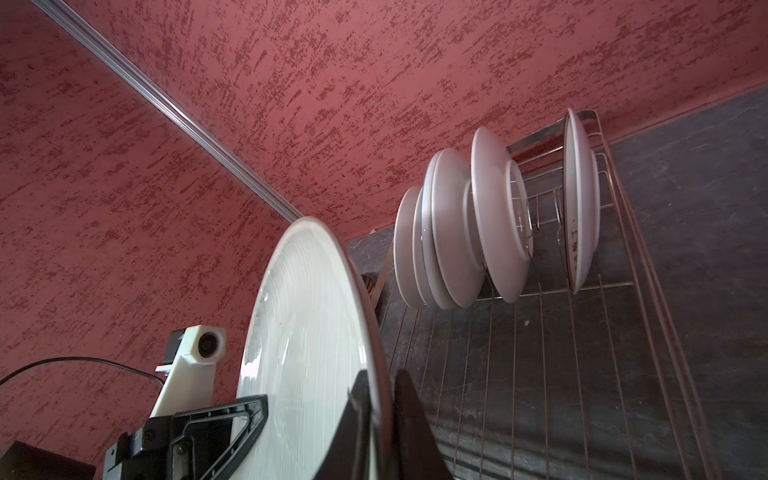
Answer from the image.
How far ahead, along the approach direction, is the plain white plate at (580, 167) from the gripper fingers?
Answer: 15.6 cm along the approach axis.
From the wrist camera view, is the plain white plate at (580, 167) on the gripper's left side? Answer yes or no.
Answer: no
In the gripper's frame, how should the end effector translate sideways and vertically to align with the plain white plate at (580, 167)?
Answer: Move the gripper 16.1 cm to the right and 3.7 cm up.
